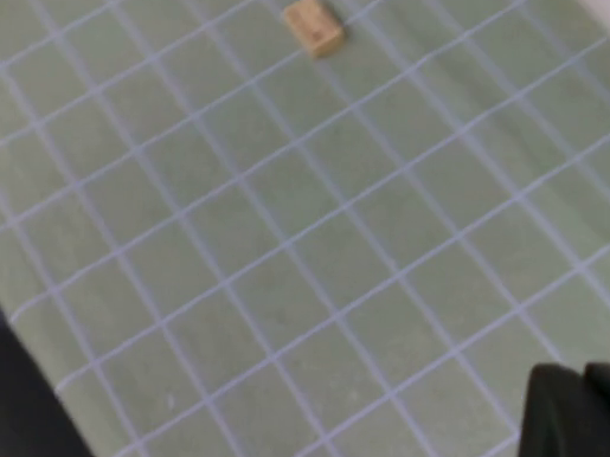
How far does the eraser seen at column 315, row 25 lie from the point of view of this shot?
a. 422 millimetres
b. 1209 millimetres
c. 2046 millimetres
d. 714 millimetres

a. 422 millimetres

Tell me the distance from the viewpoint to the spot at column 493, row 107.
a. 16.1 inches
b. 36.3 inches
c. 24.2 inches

a. 16.1 inches

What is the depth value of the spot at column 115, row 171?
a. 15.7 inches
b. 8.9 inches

a. 15.7 inches

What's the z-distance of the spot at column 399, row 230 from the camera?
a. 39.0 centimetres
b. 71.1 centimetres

a. 39.0 centimetres

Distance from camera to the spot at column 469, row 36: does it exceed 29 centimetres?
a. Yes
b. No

a. Yes

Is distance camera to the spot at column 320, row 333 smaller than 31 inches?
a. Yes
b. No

a. Yes

